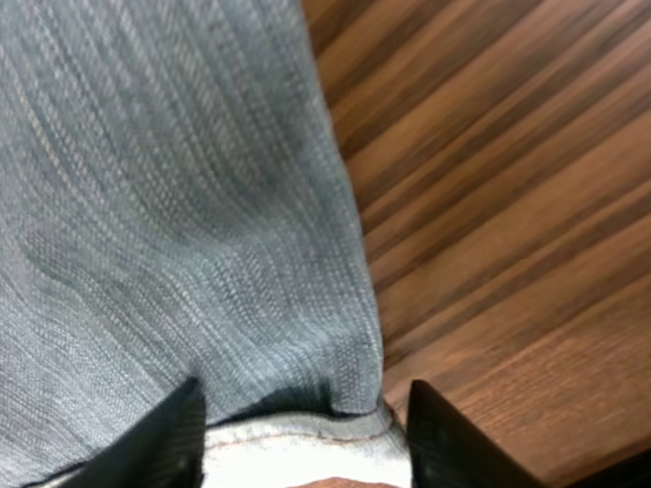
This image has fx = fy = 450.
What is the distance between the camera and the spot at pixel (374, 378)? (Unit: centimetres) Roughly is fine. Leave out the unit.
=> 11
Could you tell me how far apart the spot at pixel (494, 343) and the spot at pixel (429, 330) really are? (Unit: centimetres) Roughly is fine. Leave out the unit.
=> 2
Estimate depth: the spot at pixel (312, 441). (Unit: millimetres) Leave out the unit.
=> 116
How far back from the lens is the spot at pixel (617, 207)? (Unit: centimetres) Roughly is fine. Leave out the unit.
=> 9
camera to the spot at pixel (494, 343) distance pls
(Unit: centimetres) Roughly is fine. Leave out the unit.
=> 11
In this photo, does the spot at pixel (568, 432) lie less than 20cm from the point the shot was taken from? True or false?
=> true
